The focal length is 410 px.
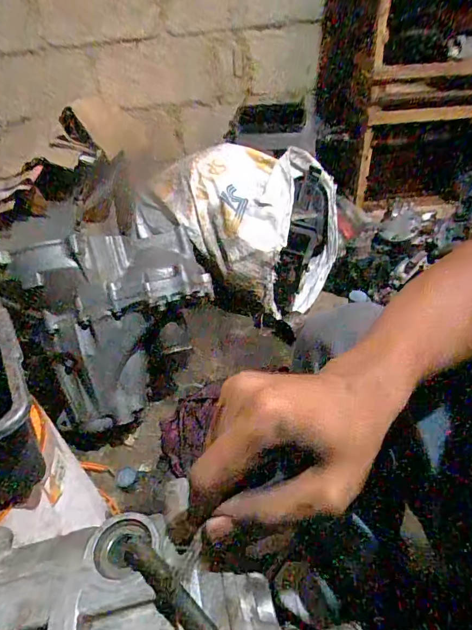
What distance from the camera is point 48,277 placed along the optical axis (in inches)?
29.46

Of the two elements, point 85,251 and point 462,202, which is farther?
point 462,202

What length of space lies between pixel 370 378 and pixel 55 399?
0.740 m

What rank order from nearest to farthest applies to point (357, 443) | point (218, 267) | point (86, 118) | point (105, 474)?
1. point (357, 443)
2. point (105, 474)
3. point (218, 267)
4. point (86, 118)

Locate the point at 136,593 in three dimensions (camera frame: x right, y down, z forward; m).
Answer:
(-0.051, 0.141, 0.204)

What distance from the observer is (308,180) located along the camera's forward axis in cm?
116.2

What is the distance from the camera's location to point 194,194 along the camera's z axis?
113.6cm

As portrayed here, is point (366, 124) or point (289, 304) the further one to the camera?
point (366, 124)

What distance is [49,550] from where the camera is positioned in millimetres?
230

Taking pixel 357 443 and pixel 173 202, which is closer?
pixel 357 443

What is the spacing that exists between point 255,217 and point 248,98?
1.409ft

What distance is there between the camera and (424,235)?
47.25 inches

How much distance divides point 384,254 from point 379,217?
0.308m

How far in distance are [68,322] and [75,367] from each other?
96 mm

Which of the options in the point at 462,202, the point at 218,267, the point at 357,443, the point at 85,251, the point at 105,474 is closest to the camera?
the point at 357,443

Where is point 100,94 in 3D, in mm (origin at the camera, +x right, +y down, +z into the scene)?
(-463, -750, 1417)

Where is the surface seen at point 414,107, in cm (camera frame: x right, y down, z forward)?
(54.3, -63.0, 128.5)

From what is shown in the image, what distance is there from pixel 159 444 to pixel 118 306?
0.333 m

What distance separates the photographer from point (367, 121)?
1283 millimetres

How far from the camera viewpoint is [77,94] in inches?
56.84

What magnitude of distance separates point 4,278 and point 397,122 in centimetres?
121.2

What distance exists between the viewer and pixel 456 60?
3.715 feet

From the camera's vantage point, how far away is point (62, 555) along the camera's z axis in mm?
226
